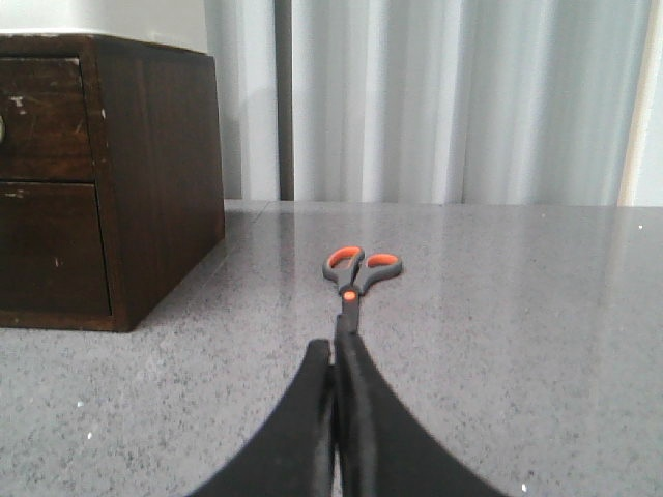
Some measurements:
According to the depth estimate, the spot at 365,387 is 88 mm from the camera.
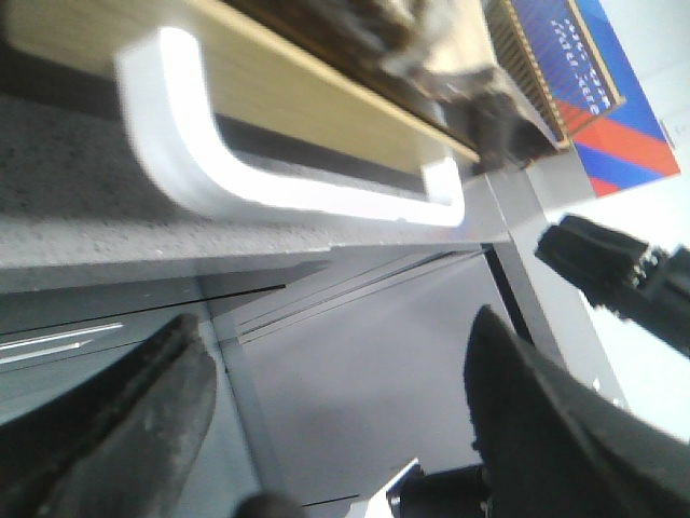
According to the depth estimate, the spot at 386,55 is 121 mm from the camera.
